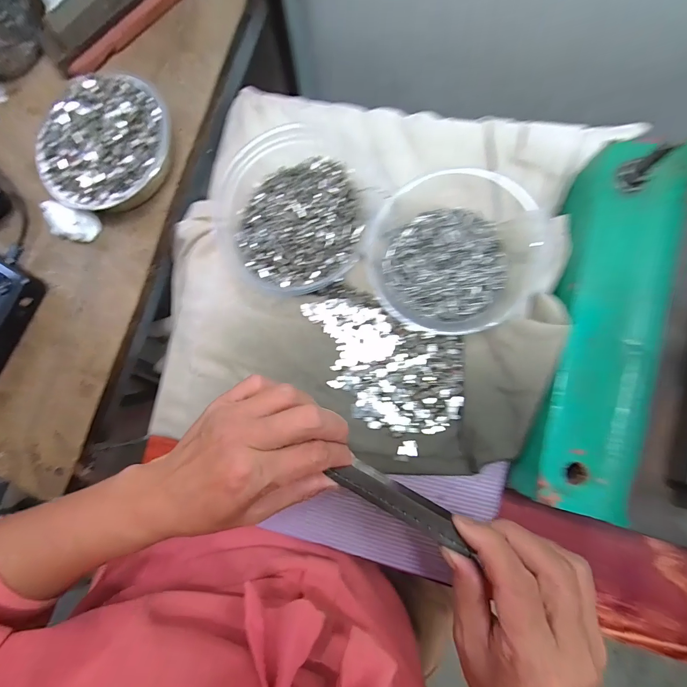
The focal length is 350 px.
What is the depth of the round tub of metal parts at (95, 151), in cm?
30.9
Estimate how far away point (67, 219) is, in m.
0.30
